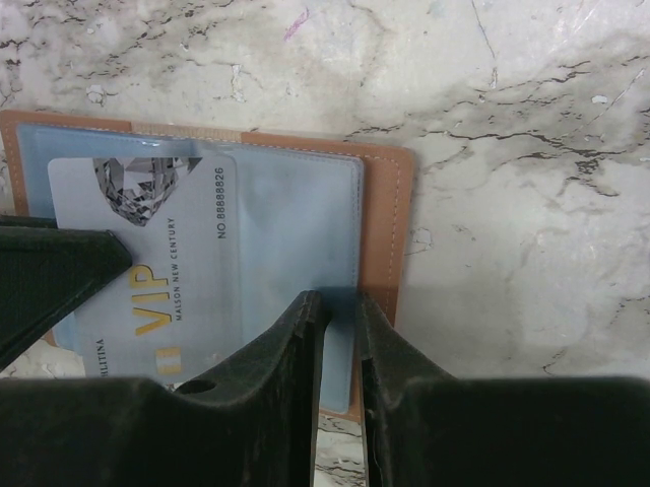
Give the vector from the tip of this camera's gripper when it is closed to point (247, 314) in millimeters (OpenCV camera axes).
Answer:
(-33, 6, 14)

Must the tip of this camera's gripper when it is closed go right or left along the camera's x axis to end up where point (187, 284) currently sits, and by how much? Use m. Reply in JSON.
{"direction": "left", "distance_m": 0.053}

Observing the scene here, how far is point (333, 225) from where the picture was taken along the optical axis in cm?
14.5

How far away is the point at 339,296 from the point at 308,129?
0.057 meters

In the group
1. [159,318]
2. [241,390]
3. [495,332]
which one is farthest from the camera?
[159,318]

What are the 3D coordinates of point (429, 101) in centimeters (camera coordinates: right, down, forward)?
(3.1, -4.2, 12.9)

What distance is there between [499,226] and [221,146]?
9.5cm

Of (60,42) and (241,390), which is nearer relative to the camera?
(241,390)

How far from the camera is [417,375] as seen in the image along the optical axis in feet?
0.249

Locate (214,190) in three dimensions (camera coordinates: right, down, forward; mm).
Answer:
(-37, -18, 152)

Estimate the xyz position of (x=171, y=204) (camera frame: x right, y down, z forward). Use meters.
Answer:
(-0.051, -0.013, 0.150)

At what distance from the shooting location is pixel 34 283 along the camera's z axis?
0.136 metres

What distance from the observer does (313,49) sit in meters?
0.136

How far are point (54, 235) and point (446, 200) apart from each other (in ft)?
0.389

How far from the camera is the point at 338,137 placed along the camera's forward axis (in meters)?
0.141

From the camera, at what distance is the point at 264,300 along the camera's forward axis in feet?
0.522

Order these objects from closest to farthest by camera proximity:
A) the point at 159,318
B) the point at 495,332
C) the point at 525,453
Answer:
the point at 525,453
the point at 495,332
the point at 159,318

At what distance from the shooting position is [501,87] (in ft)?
0.397

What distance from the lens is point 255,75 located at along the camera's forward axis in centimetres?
14.4

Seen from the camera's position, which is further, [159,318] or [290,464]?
[159,318]

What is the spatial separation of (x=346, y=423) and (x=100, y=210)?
0.387 feet

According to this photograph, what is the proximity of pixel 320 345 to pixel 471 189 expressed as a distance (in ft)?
0.216

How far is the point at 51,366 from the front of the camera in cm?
22.1

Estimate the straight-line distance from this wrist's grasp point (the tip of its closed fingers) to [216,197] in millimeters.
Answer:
55

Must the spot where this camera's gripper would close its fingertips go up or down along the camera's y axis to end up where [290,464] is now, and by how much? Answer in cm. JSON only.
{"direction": "down", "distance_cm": 1.9}

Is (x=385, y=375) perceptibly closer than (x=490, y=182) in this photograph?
Yes

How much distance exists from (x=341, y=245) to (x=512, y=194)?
56mm
